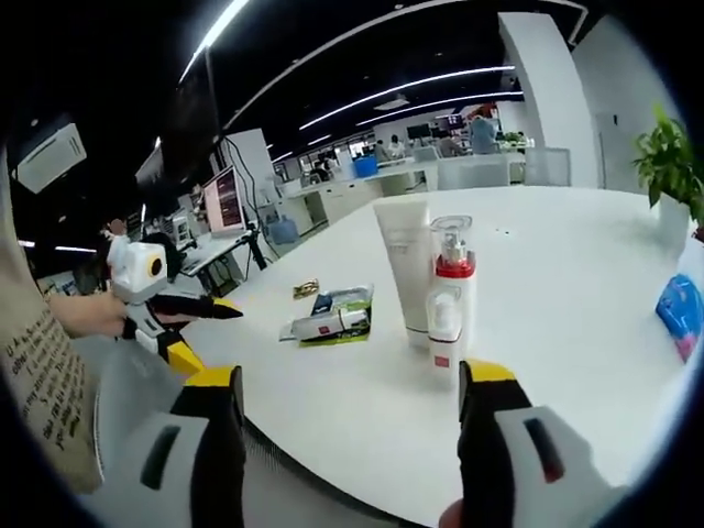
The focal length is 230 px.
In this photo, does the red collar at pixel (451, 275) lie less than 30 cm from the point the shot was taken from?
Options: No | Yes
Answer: Yes
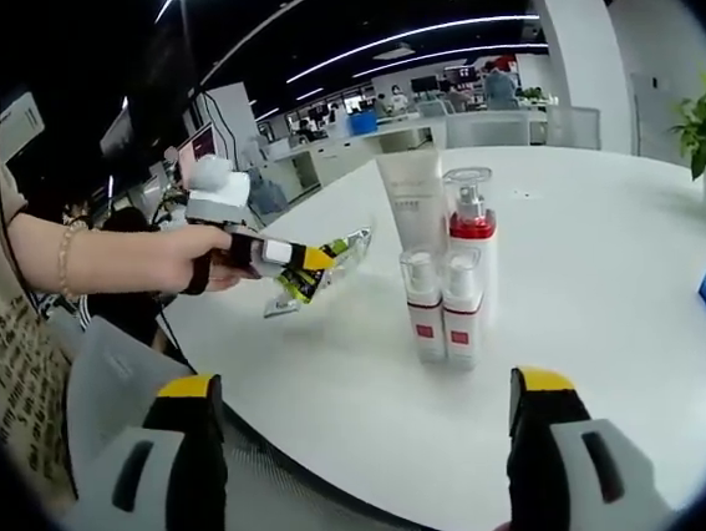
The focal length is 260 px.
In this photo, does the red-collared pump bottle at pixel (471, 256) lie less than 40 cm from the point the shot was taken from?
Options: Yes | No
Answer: Yes
